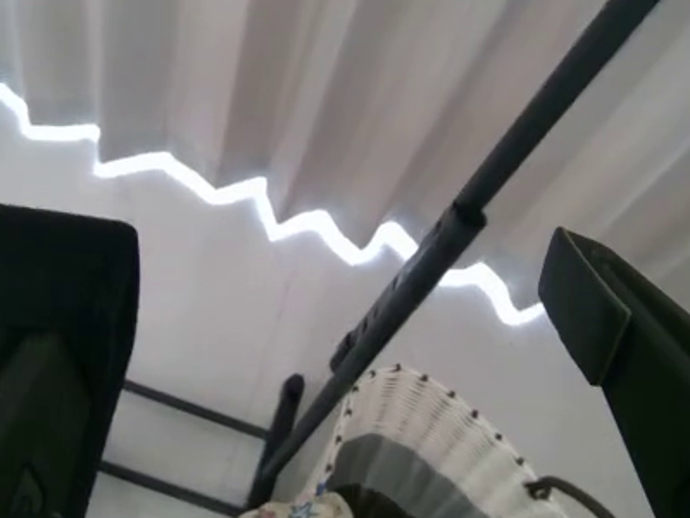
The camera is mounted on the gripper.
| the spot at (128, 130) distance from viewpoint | 120.4 cm |
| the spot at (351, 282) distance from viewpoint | 125.0 cm |
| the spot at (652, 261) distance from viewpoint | 122.6 cm |
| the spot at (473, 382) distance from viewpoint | 121.6 cm |
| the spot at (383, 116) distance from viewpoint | 104.6 cm |
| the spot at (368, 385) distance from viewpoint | 64.5 cm |
